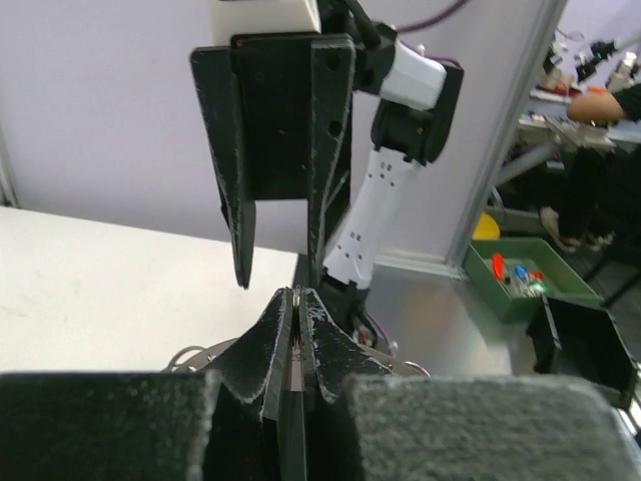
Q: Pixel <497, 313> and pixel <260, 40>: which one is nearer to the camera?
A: Pixel <260, 40>
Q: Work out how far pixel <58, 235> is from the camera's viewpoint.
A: Approx. 0.846 m
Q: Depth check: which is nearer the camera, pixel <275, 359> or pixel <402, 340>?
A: Pixel <275, 359>
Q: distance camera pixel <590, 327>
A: Approx. 0.775 m
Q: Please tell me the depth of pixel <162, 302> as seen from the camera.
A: Approx. 0.744 m
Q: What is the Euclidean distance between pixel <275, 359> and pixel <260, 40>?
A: Approx. 0.189 m
